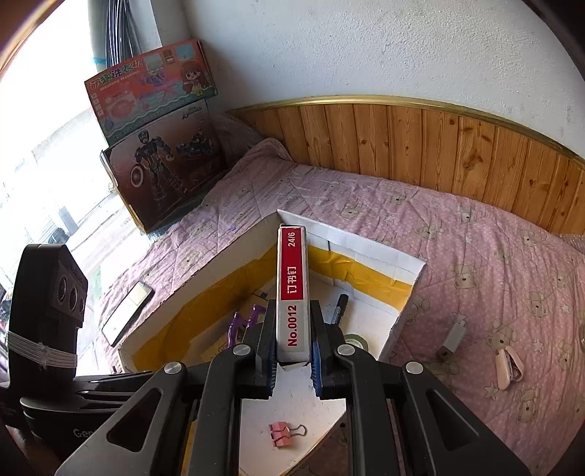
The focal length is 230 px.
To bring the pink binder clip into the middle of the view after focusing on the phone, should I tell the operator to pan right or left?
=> right
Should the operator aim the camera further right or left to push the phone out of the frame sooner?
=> right
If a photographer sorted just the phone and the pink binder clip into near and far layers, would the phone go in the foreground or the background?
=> the background
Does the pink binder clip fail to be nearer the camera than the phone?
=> no
